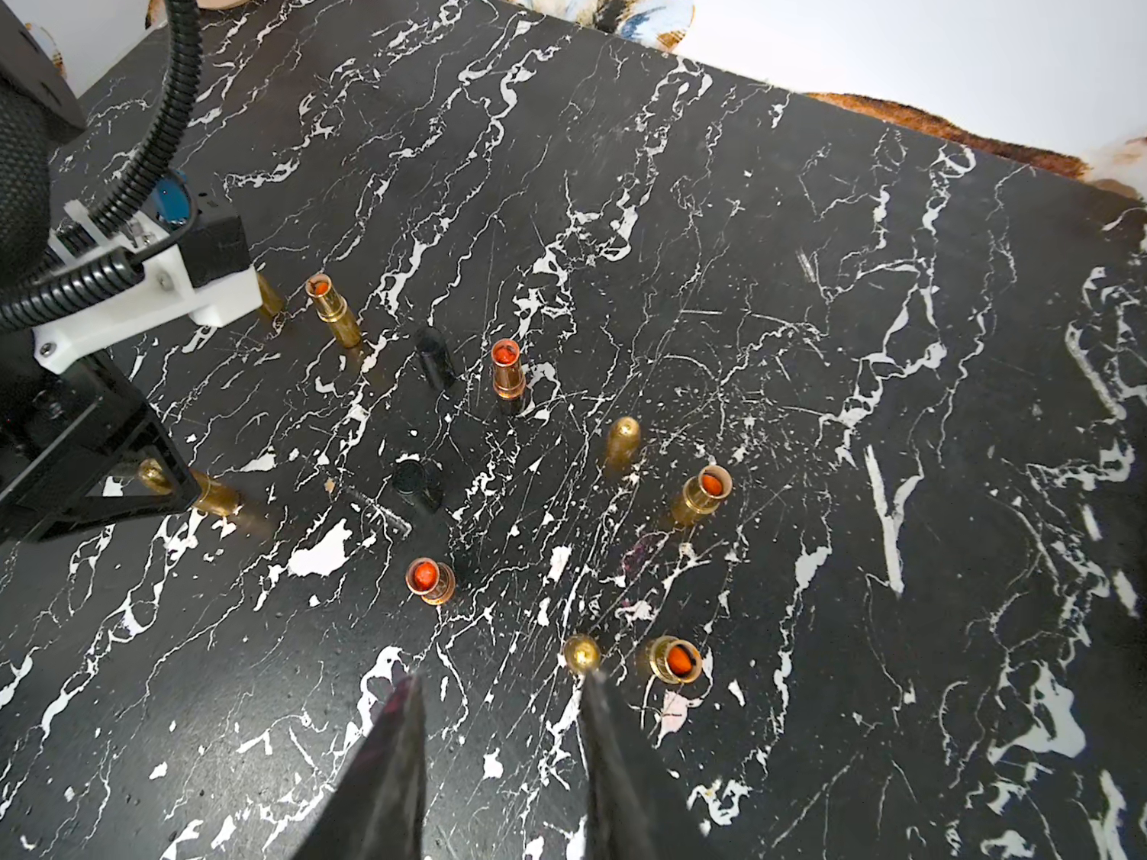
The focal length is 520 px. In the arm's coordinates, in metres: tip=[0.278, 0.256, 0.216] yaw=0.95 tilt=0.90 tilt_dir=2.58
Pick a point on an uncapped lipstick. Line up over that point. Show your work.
Uncapped lipstick: pixel (674, 660)
Going straight down, the gripper lands at: (534, 674)
Offset right in the image: about 0.064 m
Offset up in the image: about 0.007 m
Image right, in the arm's axes = (cos(yaw), sin(yaw)) = (cos(0.95), sin(0.95)) = (0.582, 0.813)
Image up, in the arm's axes = (-sin(yaw), cos(yaw)) = (-0.813, 0.582)
Move = offset right * image right + offset up * image up = 0.064 * (0.582, 0.813) + 0.007 * (-0.813, 0.582) = (0.032, 0.056) m
Target = tip + move = (0.278, 0.256) + (0.032, 0.056) = (0.310, 0.312) m
Distance to move = sqrt(0.032^2 + 0.056^2) = 0.064 m
Already lined up (within 0.02 m)? 0.064 >= 0.02, so no
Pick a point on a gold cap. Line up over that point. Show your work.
Gold cap: pixel (582, 652)
Going straight down, the gripper lands at: (534, 674)
Offset right in the image: about 0.025 m
Offset up in the image: about 0.010 m
Image right, in the arm's axes = (cos(yaw), sin(yaw)) = (cos(0.95), sin(0.95)) = (0.582, 0.813)
Image up, in the arm's axes = (-sin(yaw), cos(yaw)) = (-0.813, 0.582)
Move = offset right * image right + offset up * image up = 0.025 * (0.582, 0.813) + 0.010 * (-0.813, 0.582) = (0.006, 0.026) m
Target = tip + move = (0.278, 0.256) + (0.006, 0.026) = (0.284, 0.282) m
Distance to move = sqrt(0.006^2 + 0.026^2) = 0.027 m
Already lined up (within 0.02 m)? 0.027 >= 0.02, so no
